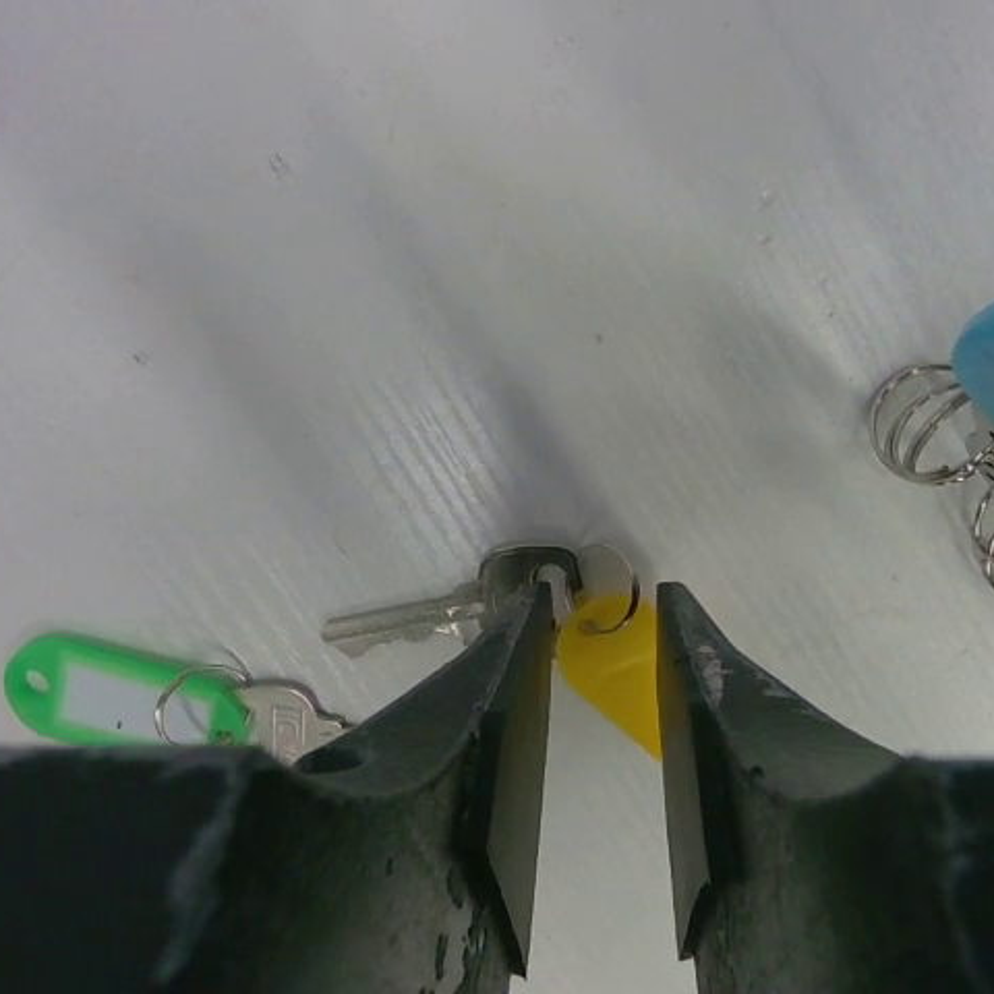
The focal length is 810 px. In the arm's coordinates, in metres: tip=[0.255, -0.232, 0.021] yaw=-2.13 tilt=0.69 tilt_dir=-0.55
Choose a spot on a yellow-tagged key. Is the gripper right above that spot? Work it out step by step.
Yellow-tagged key: pixel (607, 667)
Spot straight below the gripper: (600, 592)
Offset right in the picture ≈ 0.001 m
Offset up in the picture ≈ -0.015 m
Picture right, in the arm's axes = (cos(yaw), sin(yaw)) = (cos(-2.13), sin(-2.13)) = (-0.531, -0.848)
Picture up, in the arm's axes = (-sin(yaw), cos(yaw)) = (0.848, -0.531)
Move = offset right * picture right + offset up * picture up = 0.001 * (-0.531, -0.848) + (-0.015) * (0.848, -0.531) = (-0.013, 0.007) m
Target = tip + move = (0.255, -0.232) + (-0.013, 0.007) = (0.242, -0.225) m
Length of the move = sqrt((-0.013)^2 + 0.007^2) = 0.015 m
Lined up (within 0.02 m)? 0.015 < 0.02, so yes
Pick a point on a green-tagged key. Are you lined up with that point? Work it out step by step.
Green-tagged key: pixel (77, 688)
Spot straight below the gripper: (600, 592)
Offset right in the picture ≈ -0.104 m
Offset up in the picture ≈ -0.020 m
Picture right, in the arm's axes = (cos(yaw), sin(yaw)) = (cos(-2.13), sin(-2.13)) = (-0.531, -0.848)
Picture up, in the arm's axes = (-sin(yaw), cos(yaw)) = (0.848, -0.531)
Move = offset right * picture right + offset up * picture up = -0.104 * (-0.531, -0.848) + (-0.020) * (0.848, -0.531) = (0.038, 0.099) m
Target = tip + move = (0.255, -0.232) + (0.038, 0.099) = (0.293, -0.133) m
Length of the move = sqrt(0.038^2 + 0.099^2) = 0.106 m
Lined up (within 0.02 m)? 0.106 >= 0.02, so no
